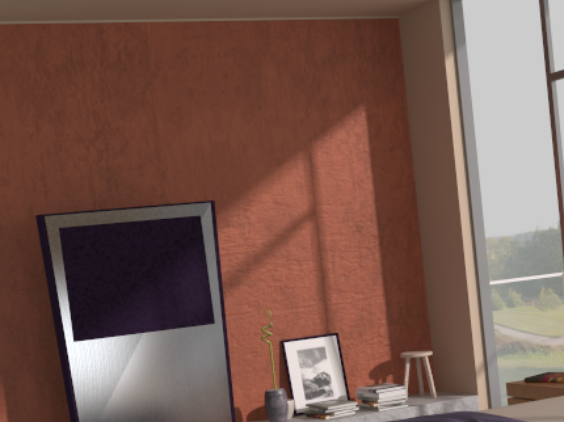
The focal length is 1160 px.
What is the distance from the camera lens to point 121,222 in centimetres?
760

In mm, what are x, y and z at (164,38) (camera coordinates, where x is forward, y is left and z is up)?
(8241, 819, 1195)

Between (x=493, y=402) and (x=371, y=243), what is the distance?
1496 mm

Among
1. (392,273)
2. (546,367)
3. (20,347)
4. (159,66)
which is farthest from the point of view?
(546,367)

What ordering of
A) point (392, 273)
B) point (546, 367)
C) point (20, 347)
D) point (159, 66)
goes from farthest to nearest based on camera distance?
point (546, 367) → point (392, 273) → point (159, 66) → point (20, 347)

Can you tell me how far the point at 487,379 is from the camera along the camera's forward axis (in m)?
8.44

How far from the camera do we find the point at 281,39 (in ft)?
28.3

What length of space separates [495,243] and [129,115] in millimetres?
17966

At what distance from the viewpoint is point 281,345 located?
842 centimetres

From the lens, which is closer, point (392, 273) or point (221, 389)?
point (221, 389)

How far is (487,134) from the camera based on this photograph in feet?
82.6

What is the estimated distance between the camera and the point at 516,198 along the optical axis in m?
25.0

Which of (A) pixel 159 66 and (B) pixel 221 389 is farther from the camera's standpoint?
(A) pixel 159 66

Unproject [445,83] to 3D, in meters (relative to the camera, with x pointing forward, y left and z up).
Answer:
(8.51, -1.18, 0.92)

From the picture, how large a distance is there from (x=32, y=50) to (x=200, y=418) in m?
2.69

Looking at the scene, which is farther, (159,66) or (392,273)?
(392,273)

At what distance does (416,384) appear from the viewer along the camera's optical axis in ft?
29.1

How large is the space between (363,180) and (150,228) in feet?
6.24

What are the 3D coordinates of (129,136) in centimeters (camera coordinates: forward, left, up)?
(807, 105, 50)

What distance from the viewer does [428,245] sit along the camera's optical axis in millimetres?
8879

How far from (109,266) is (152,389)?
0.85 m

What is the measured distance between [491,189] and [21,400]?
18.7m

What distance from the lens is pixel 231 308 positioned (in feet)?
27.2
